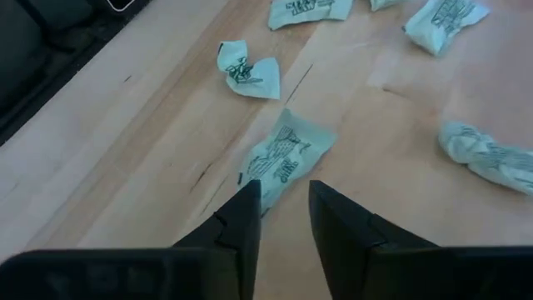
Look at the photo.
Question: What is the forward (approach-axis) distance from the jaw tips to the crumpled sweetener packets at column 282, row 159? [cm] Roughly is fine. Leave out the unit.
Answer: 3

